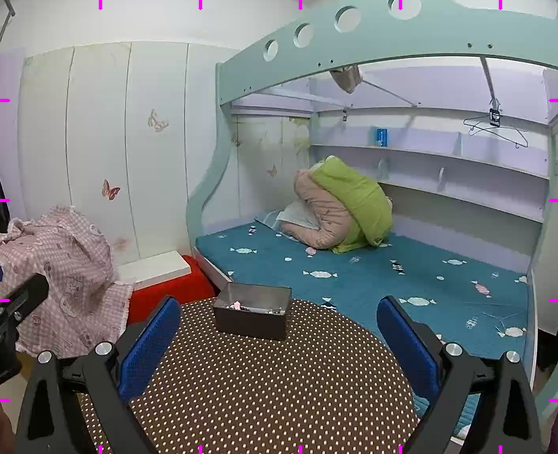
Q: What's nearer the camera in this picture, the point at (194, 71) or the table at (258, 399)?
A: table at (258, 399)
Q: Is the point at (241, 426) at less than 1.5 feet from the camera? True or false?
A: True.
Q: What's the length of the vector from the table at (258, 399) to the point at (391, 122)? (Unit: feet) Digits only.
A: 5.9
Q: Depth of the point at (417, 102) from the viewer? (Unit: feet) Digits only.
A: 4.2
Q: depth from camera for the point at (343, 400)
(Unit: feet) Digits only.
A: 1.0
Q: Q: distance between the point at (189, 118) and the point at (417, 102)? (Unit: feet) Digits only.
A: 5.0
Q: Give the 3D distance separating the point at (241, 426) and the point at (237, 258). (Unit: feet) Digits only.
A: 3.8
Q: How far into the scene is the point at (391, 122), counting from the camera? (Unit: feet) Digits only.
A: 5.0
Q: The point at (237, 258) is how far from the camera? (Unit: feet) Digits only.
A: 4.6
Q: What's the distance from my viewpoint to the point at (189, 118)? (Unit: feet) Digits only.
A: 4.7
